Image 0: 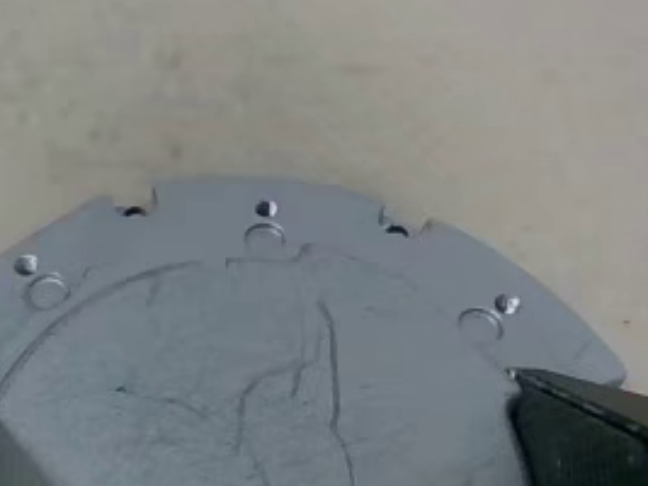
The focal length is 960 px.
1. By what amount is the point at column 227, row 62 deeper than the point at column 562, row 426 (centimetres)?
Roughly 10.0 centimeters farther from the camera.
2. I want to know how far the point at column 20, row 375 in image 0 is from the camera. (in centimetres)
Around 9.5 centimeters.
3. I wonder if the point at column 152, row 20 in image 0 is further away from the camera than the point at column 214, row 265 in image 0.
Yes.
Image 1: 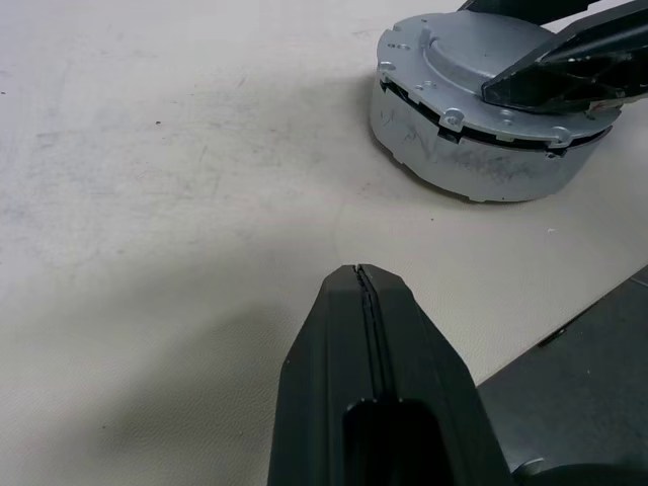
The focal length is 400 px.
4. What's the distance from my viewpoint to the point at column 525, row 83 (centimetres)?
It's roughly 12.2 centimeters from the lens.
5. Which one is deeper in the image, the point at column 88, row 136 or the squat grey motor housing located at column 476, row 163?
The point at column 88, row 136, by depth.
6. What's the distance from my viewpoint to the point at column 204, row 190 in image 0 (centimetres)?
It's 11.7 centimeters away.
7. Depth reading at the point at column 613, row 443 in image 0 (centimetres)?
Roughly 8.5 centimeters.
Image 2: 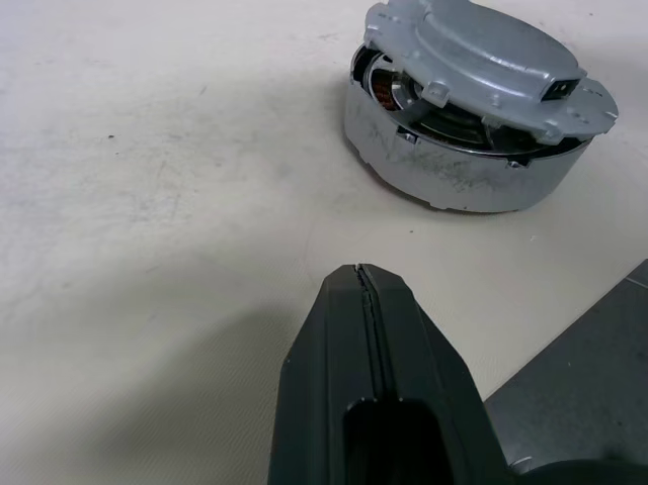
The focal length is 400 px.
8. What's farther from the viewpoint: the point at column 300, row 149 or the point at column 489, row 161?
The point at column 300, row 149, it's more distant.
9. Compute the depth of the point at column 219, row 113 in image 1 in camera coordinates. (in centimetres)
Maybe 18.1 centimeters.
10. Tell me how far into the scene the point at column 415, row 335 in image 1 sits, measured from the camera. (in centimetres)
I'd say 6.6 centimeters.
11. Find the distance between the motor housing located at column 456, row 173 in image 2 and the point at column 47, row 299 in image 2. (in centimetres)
Somewhere around 13.3 centimeters.
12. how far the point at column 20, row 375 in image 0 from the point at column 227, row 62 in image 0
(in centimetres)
Around 11.1 centimeters, point to point.
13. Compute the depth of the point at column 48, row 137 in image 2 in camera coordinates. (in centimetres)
The camera is 15.2 centimeters from the point at column 48, row 137 in image 2.
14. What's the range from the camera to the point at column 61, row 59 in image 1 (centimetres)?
Looks like 19.7 centimeters.
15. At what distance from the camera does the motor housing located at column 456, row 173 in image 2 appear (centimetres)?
Somewhere near 13.6 centimeters.
